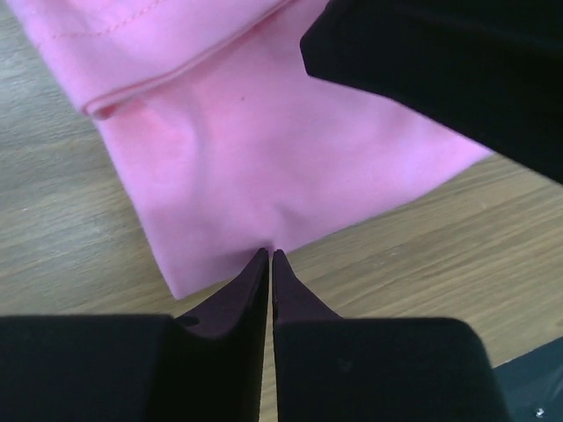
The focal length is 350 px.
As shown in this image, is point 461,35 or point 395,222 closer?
point 461,35

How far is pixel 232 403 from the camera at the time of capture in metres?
0.064

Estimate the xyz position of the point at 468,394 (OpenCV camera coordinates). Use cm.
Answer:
(1.6, 1.5, 2.9)

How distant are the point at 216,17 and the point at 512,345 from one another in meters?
0.293

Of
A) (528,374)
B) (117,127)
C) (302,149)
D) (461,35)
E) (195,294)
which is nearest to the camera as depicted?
(461,35)

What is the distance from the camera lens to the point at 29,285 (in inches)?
5.46

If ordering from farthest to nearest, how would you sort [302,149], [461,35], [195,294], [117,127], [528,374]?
[528,374]
[195,294]
[302,149]
[117,127]
[461,35]

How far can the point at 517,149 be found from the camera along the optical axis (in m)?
0.068

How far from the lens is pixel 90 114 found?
9.3cm

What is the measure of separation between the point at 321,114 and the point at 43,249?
12.2cm

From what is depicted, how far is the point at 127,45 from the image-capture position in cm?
9.4

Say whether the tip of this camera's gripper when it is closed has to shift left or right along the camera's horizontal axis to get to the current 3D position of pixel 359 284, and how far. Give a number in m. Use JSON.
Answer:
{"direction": "right", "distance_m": 0.047}

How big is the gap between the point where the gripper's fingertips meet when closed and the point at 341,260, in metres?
0.048

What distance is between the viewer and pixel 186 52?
0.102 metres

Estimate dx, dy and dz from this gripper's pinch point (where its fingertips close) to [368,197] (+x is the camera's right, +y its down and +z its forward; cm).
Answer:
(4.3, -2.4, 0.2)

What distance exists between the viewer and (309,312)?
0.269 feet

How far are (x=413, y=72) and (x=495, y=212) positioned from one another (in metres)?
0.161

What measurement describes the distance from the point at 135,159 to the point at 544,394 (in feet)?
1.220

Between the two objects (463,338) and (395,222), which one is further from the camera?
(395,222)

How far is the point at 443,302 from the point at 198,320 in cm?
18.7

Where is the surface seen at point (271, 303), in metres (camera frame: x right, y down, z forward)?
(-0.003, 0.023, 0.089)

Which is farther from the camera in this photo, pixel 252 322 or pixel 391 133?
pixel 391 133

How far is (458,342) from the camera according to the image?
0.032 metres

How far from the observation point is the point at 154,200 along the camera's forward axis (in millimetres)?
126

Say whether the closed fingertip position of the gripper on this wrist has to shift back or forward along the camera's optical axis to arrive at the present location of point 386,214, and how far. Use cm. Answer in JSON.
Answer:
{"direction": "forward", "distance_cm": 2.9}

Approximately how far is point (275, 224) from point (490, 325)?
0.191 m

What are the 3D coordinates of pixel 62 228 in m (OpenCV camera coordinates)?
(-0.087, 0.005, 0.134)
